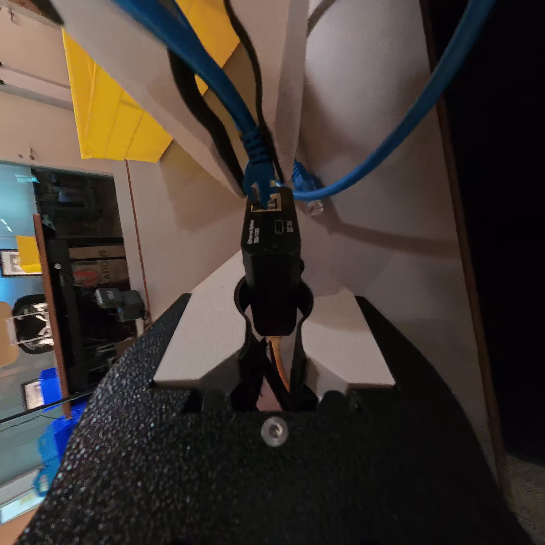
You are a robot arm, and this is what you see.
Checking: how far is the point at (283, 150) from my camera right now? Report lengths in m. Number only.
0.083
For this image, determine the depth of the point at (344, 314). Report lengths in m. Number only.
0.086
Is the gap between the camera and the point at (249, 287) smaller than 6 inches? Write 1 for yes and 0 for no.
1
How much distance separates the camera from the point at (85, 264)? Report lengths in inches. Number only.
131.0
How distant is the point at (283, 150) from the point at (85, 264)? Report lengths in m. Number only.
4.235
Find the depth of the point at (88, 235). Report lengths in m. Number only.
3.330
